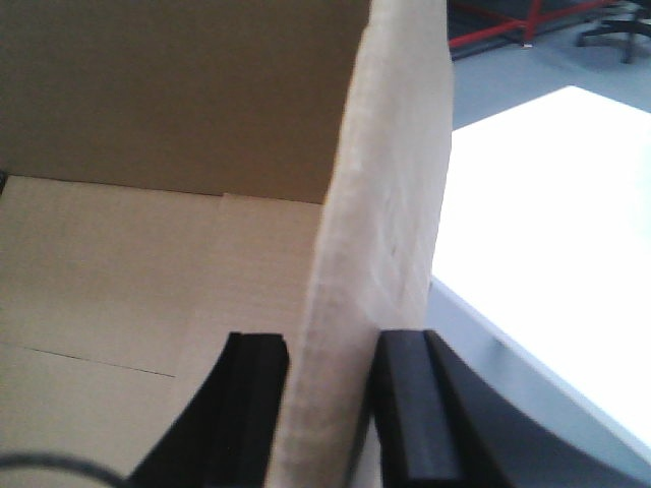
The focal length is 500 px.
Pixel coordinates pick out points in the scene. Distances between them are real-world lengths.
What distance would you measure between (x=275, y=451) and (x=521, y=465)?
0.113ft

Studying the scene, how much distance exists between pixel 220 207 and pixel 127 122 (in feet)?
0.321

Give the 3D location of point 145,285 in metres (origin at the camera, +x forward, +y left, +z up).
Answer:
(0.343, 0.121, -0.040)

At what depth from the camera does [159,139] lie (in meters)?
0.291

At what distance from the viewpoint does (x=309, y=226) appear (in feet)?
1.103

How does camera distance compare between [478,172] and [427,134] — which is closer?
[427,134]

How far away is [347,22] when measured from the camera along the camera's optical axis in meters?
0.173

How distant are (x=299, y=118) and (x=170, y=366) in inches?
7.53

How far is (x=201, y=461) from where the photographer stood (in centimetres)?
7.4

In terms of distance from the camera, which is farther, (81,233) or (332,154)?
(81,233)

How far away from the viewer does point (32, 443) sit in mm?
318

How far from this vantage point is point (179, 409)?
0.322m

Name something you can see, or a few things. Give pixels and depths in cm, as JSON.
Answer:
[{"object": "bright white table", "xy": [555, 214], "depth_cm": 77.1}]

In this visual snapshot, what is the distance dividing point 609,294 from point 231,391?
690mm

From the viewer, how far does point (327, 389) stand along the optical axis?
0.077 metres

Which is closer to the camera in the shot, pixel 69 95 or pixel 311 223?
pixel 69 95

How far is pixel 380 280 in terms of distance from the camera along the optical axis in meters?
0.106

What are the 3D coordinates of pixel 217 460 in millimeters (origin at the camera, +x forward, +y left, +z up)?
(74, 16, -34)
